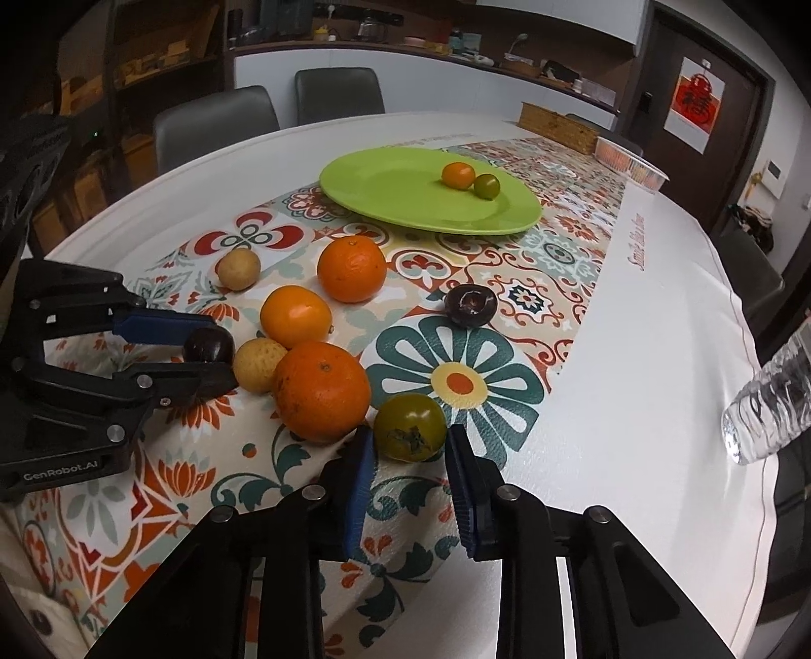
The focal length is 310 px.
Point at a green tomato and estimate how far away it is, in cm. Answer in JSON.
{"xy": [410, 426], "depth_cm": 11.0}
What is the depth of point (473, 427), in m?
0.140
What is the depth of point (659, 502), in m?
0.119
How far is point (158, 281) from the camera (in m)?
0.178
